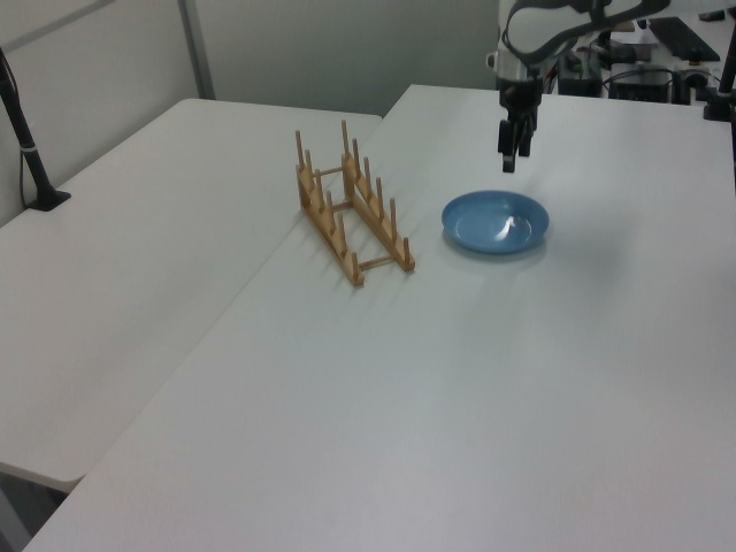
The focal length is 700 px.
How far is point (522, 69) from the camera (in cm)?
121.0
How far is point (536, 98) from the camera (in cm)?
124.9
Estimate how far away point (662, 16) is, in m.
0.979
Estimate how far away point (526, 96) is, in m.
1.238
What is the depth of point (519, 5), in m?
1.081
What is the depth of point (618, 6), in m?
0.981
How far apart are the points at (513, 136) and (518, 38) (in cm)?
20.4
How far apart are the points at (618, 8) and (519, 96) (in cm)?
27.7
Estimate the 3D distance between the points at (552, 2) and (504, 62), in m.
0.188
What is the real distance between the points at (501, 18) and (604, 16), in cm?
23.6
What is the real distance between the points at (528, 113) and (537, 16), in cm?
26.7
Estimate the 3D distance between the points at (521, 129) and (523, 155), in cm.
10.5
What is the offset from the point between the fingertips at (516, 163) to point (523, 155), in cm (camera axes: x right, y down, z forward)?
2.0, -2.1, 3.1
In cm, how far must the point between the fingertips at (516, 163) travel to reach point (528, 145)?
4.9
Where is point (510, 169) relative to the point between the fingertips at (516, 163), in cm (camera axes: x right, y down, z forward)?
-2.3, 1.8, -4.8
